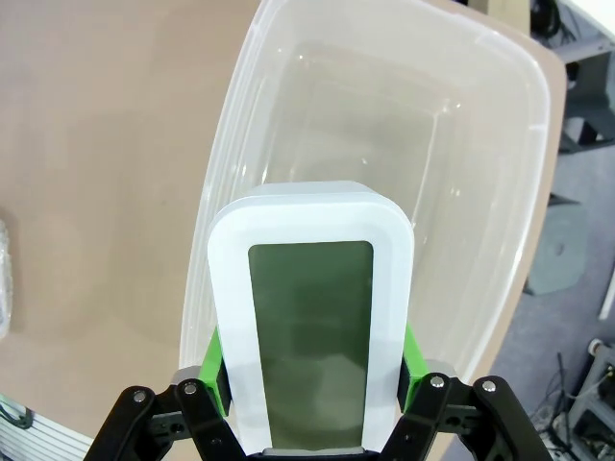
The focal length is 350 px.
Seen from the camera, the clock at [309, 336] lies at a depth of 11 cm.
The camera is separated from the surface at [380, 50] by 25 cm.
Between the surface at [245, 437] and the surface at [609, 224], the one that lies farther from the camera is the surface at [609, 224].
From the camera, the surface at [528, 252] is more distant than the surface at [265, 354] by 22 cm.
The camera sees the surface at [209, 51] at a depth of 27 cm.
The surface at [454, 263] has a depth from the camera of 28 cm.
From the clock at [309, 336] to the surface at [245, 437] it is 6 cm.
